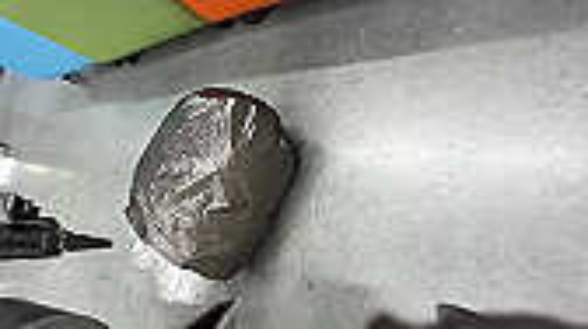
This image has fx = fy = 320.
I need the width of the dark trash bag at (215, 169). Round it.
26 centimeters
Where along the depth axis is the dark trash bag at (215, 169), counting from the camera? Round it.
52 centimeters
